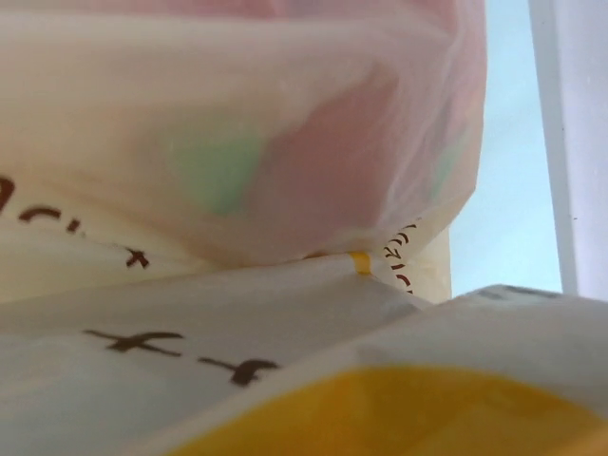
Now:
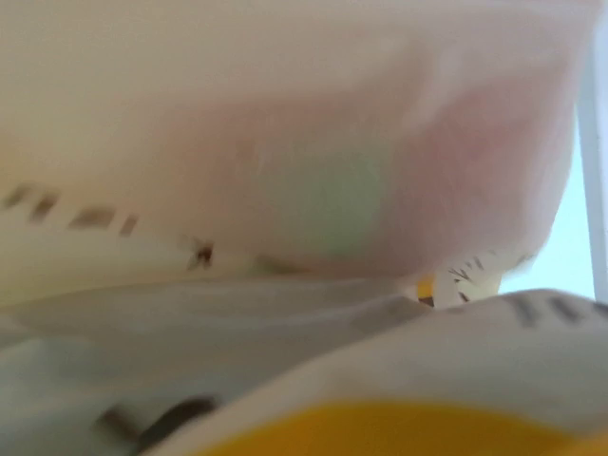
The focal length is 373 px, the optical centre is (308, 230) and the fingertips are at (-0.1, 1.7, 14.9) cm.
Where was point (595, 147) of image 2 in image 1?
[559, 136]
